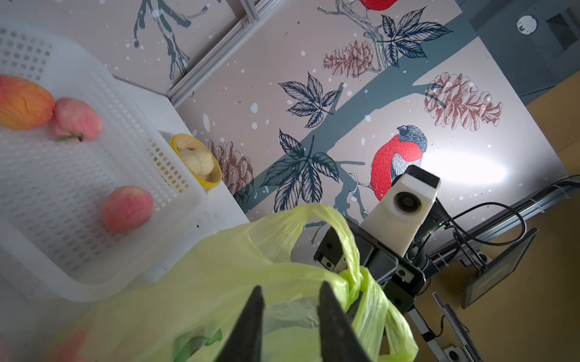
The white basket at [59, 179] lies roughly 39.8 cm from the fingertips.
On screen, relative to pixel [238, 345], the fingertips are higher.
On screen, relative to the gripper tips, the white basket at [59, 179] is higher.
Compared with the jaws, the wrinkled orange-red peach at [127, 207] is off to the left.
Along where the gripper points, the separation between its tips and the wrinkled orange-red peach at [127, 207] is 19.2 cm.
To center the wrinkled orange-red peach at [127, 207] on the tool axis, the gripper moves 24.3 cm left and 9.0 cm down.
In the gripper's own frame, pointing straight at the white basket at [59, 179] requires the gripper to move down.
